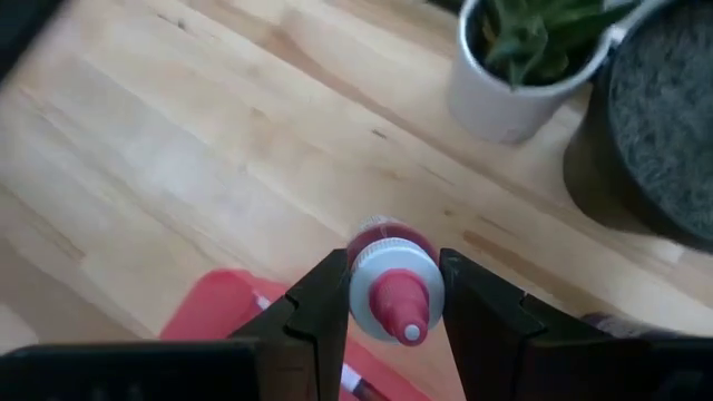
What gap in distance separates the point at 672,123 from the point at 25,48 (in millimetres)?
477

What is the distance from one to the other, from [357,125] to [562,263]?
16.7 centimetres

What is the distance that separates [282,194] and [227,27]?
0.15 m

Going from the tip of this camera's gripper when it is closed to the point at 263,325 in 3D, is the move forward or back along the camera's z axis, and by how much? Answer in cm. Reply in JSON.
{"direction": "back", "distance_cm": 4.7}

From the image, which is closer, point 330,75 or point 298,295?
point 298,295

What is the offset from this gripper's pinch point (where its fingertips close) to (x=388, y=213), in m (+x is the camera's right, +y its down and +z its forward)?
(0.007, -0.011, 0.142)

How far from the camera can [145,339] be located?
0.851 feet

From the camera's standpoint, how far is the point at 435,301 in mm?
100

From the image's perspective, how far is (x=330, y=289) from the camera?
0.256 feet

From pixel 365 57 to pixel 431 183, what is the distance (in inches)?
4.30

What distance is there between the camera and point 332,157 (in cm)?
26.3

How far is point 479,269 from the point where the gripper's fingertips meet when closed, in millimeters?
27

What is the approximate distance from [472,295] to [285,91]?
0.24 metres

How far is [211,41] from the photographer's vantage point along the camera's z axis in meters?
0.29

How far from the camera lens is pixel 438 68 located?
0.26 metres

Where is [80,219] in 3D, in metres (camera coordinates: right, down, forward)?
(-0.224, 0.014, 0.284)

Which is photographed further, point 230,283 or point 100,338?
point 100,338

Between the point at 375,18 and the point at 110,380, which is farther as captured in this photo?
the point at 375,18

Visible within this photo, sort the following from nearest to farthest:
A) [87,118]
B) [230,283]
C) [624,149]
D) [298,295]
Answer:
[298,295] → [624,149] → [230,283] → [87,118]

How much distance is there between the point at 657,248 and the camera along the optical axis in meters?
0.23

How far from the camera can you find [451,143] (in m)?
0.25

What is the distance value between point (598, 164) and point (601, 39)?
0.06 m

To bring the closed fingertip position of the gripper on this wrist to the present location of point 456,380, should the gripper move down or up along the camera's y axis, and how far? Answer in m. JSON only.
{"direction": "down", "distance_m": 0.094}

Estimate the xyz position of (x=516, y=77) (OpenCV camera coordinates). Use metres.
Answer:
(0.071, -0.058, 0.167)

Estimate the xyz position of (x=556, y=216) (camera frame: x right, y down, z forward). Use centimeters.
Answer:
(12.7, 1.0, 23.6)

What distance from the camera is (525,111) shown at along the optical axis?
0.19 m

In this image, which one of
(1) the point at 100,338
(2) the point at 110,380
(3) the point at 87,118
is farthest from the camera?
(3) the point at 87,118
